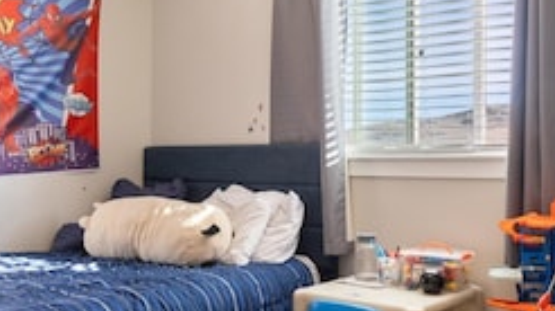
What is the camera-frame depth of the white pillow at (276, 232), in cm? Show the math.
Opposite edges: (294, 192), (267, 264)
True size across the line of sight ≈ 37.3 cm
Apparent size = √((294 − 267)² + (264 − 192)²) = 77 px
Focal length ≈ 670 px
Depth = focal length × true size ÷ apparent size = 670 × 37.3 ÷ 77 = 324.6 cm
